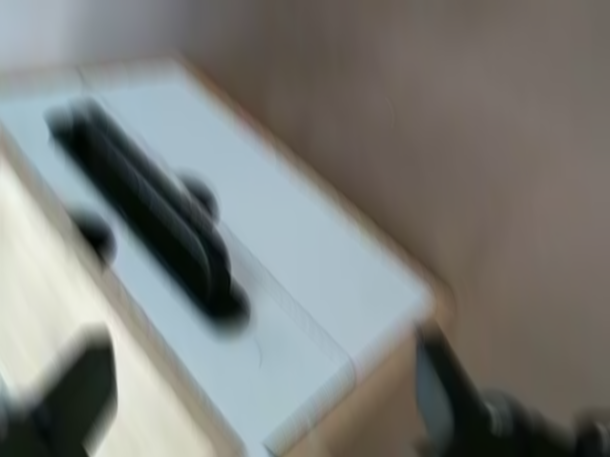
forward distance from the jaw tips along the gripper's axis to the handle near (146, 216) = 16 centimeters
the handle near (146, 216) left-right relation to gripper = left
